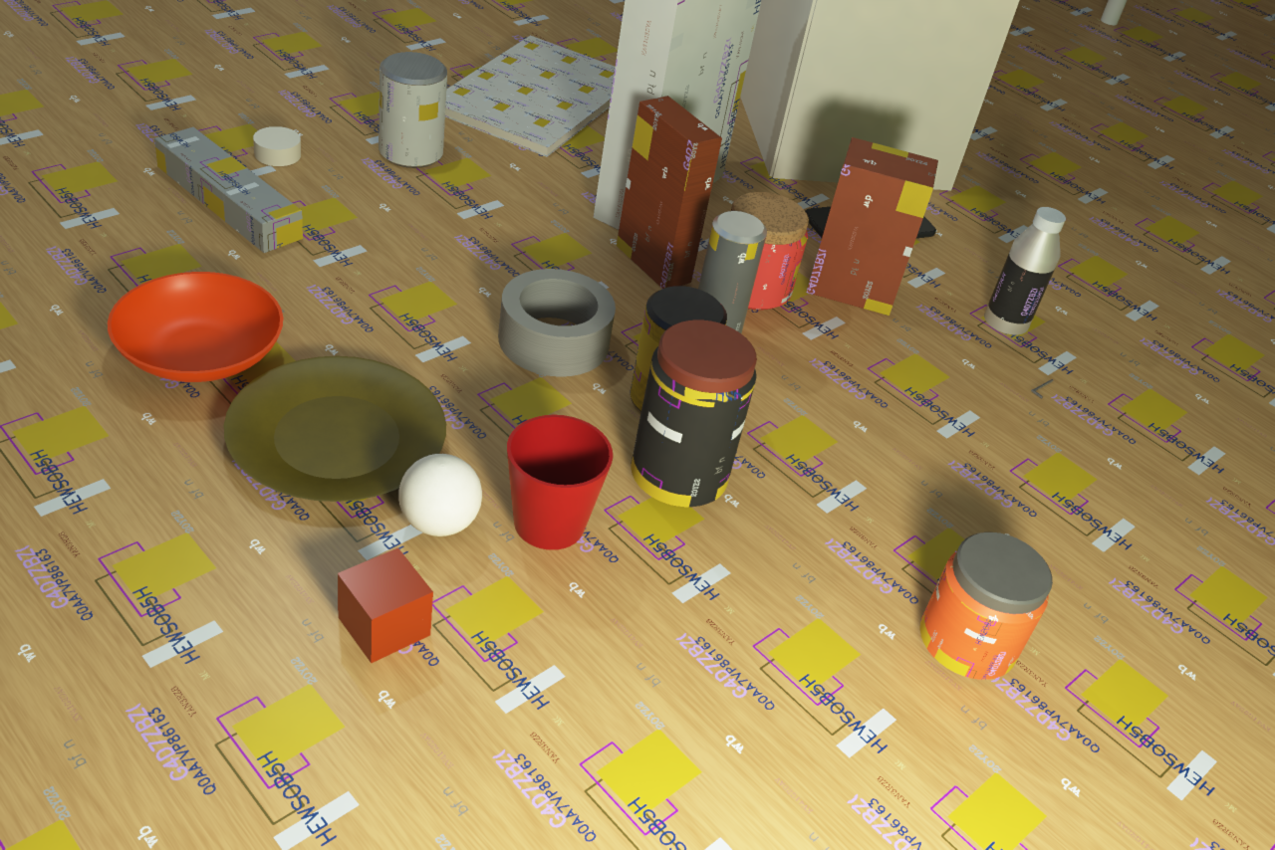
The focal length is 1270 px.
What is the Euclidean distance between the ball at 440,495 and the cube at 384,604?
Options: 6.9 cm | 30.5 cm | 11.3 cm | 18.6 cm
11.3 cm
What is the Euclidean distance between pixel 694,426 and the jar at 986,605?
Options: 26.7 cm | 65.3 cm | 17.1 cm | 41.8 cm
26.7 cm
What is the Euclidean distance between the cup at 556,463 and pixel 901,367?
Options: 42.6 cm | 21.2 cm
42.6 cm
